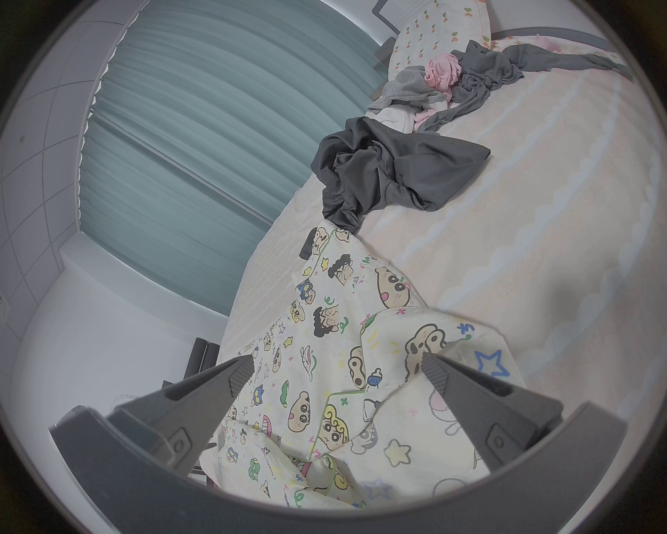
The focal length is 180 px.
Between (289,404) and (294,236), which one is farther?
(294,236)

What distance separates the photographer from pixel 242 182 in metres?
1.282

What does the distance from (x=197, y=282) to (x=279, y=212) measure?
1412 mm

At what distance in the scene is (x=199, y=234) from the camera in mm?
1512

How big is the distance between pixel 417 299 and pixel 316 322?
0.474 feet

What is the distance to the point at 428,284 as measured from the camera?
160mm

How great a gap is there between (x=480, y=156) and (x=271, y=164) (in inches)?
56.27

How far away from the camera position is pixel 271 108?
0.971 meters

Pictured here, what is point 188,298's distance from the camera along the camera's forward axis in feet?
6.565

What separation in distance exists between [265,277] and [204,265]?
62.27 inches

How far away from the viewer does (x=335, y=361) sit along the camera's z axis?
0.631 feet

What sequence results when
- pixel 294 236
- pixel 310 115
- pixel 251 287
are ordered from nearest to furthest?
pixel 294 236, pixel 251 287, pixel 310 115

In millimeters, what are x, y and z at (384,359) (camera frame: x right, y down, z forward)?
(46, 80, 145)

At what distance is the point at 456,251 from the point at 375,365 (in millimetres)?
131

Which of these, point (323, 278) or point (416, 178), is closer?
point (416, 178)

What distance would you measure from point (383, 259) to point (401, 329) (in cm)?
9.5

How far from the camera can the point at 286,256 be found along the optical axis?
0.583m

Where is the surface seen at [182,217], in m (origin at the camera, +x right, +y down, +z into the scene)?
(-1.433, -0.476, 1.362)

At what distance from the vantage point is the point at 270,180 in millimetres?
1308

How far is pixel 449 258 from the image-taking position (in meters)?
0.154

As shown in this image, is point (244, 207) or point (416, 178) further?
point (244, 207)

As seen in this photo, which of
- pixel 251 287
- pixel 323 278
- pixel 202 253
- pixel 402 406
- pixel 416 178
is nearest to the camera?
pixel 402 406

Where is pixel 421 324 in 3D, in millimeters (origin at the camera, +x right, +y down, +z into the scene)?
(69, 44, 128)
